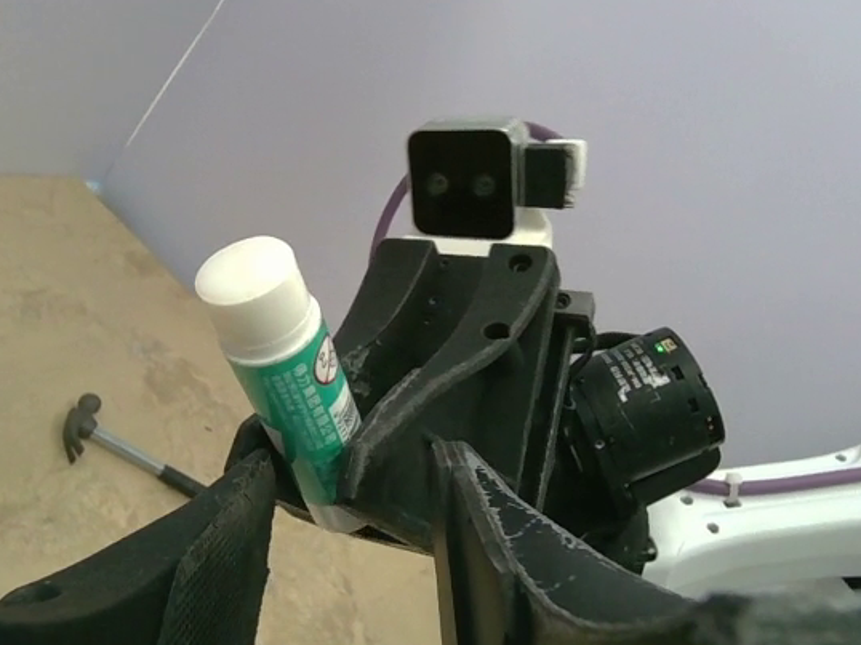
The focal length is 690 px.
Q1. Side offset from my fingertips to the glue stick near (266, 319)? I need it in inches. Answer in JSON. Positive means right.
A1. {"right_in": -0.6}

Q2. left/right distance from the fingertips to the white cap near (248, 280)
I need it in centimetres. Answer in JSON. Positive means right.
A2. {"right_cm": -1.7}

